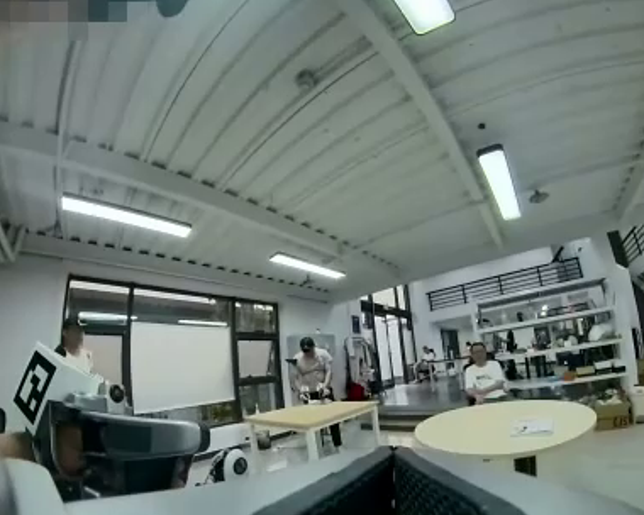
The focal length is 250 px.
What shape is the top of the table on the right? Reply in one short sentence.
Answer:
The tabletop is round.
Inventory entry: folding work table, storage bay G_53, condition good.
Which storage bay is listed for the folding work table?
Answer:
Bay G_53
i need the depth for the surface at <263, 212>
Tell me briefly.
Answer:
About 2.79 m from the camera.
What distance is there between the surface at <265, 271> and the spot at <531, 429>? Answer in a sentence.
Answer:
It's about 4.23 m.
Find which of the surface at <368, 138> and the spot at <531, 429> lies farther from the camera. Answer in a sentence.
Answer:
My answer is the surface at <368, 138>.
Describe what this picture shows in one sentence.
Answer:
It shows a wide view of a bright indoor workspace with a white ribbed ceiling, two pale tables, shelves full of items and a few people.
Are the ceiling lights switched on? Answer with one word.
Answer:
Yes
